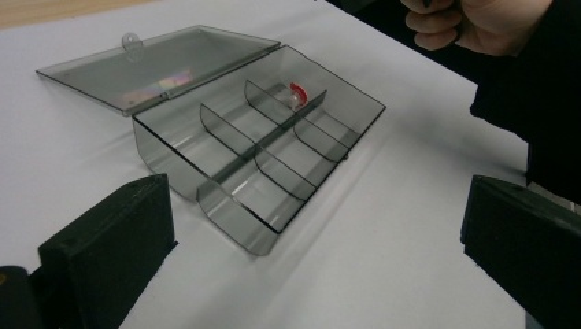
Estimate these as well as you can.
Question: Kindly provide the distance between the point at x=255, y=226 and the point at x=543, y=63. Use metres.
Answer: 0.270

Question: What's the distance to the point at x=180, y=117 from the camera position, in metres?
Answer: 0.235

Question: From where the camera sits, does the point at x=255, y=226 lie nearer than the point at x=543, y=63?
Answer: yes

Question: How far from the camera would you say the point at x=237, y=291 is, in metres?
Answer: 0.186

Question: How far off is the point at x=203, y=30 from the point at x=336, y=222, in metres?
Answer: 0.277

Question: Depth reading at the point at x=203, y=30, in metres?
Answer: 0.356

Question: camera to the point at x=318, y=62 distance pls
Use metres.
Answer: 0.393

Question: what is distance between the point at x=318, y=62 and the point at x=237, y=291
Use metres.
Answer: 0.307

